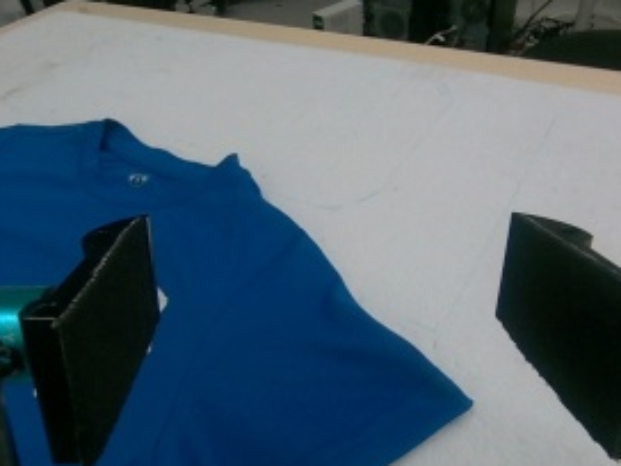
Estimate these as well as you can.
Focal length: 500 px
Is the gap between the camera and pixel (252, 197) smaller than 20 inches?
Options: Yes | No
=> Yes
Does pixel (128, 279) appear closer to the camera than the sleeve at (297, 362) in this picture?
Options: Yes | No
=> Yes
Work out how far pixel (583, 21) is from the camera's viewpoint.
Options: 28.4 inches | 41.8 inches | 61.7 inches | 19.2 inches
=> 61.7 inches
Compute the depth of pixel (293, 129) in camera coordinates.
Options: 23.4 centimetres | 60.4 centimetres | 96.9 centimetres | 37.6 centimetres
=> 37.6 centimetres
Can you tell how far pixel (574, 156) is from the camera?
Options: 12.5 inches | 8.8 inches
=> 12.5 inches
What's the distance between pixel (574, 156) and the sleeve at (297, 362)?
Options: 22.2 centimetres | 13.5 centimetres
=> 22.2 centimetres
